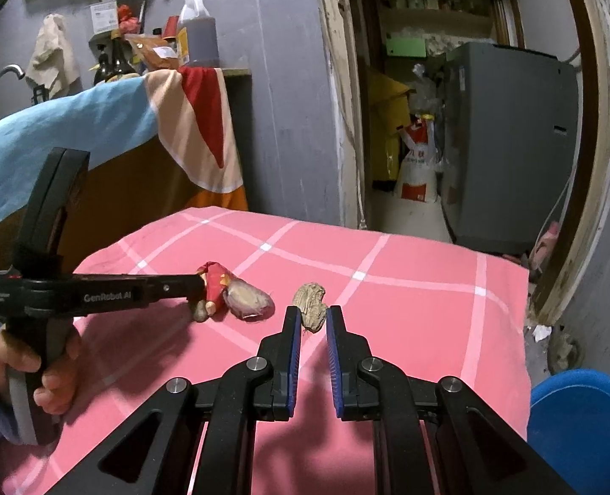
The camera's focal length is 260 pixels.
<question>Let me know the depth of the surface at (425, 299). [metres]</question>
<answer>0.179 metres</answer>
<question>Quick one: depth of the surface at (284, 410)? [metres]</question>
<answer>0.064 metres</answer>
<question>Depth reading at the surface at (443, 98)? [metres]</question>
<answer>1.063 metres</answer>
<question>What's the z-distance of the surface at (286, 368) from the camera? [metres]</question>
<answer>0.078 metres</answer>
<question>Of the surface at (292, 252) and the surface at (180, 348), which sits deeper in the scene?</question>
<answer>the surface at (292, 252)</answer>
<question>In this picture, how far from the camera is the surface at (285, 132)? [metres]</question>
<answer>0.611 metres</answer>
